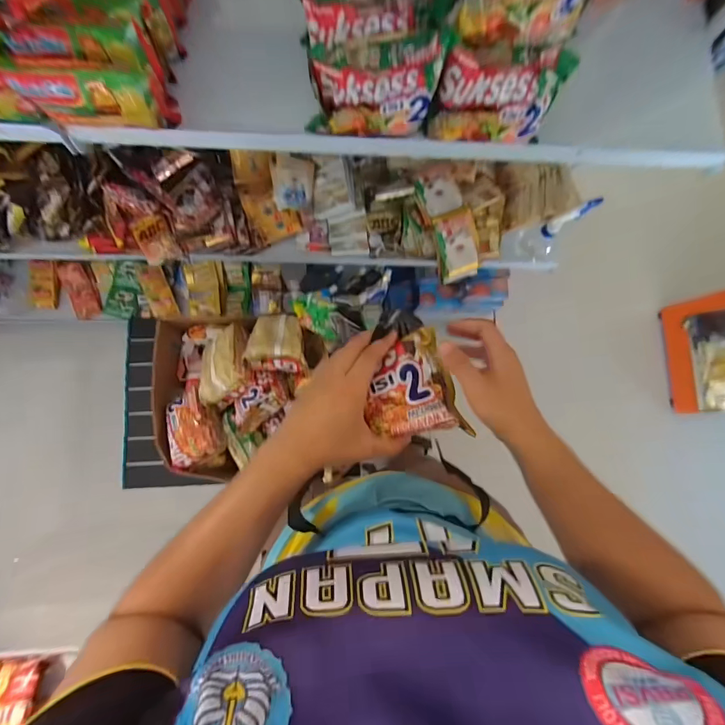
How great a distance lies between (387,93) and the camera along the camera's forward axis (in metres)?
0.415

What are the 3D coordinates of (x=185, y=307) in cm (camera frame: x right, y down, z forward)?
(-56.4, -17.4, 120.4)

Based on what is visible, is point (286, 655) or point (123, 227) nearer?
point (286, 655)

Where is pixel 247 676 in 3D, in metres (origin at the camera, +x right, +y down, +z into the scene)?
(-0.057, 0.154, 0.186)

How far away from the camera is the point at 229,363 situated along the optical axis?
654mm

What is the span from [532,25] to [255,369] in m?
0.578

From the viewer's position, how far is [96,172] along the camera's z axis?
78.2 centimetres

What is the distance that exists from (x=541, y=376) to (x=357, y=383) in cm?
102.5

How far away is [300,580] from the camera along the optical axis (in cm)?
24.0

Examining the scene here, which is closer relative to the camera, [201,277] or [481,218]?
[481,218]

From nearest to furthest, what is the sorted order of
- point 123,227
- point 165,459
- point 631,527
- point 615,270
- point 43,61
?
1. point 631,527
2. point 43,61
3. point 165,459
4. point 123,227
5. point 615,270

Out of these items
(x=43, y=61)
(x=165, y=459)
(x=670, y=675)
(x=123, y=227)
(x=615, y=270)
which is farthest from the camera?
(x=615, y=270)

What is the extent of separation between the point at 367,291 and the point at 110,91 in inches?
29.68

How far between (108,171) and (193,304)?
0.456 metres

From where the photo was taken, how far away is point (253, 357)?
2.121 feet

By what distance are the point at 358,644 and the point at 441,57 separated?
52.5 cm

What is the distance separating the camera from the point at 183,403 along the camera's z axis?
0.696 meters

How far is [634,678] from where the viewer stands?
18.0 centimetres

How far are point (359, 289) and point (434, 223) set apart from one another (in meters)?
0.337

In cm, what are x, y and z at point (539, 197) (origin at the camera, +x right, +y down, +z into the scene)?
(39.3, -36.7, 84.2)

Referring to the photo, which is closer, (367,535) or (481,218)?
(367,535)

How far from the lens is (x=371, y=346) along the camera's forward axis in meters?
0.366

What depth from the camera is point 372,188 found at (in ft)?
2.600
